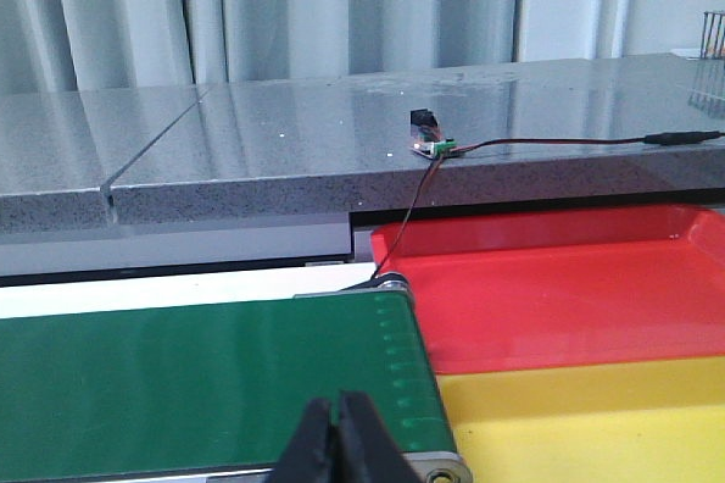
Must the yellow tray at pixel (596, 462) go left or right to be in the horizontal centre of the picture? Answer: Left.
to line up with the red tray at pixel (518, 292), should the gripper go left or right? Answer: Right.
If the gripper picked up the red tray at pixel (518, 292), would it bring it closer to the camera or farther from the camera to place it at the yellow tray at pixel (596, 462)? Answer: Closer.
